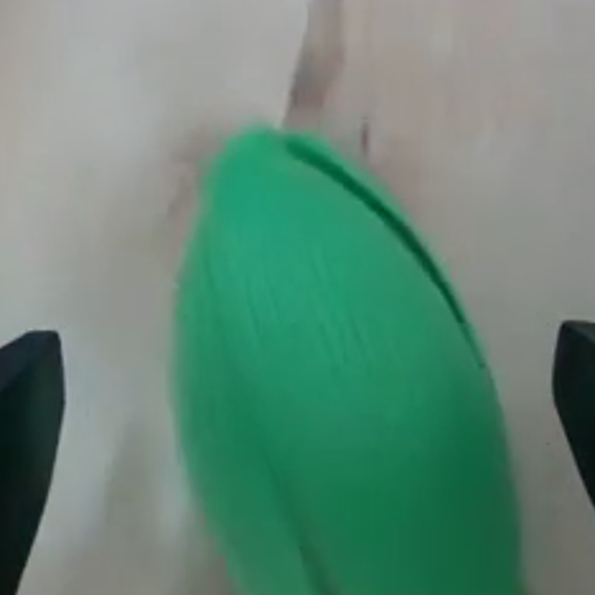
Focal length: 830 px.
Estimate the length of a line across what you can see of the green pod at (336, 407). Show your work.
Actual size ≈ 4.6 cm
Opposite edges: (182, 432), (491, 383)
Size in pixels = √((491 - 182)² + (432 - 383)²) = 313 px
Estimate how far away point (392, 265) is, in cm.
12.3
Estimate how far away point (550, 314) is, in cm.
15.5
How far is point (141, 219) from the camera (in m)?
0.165
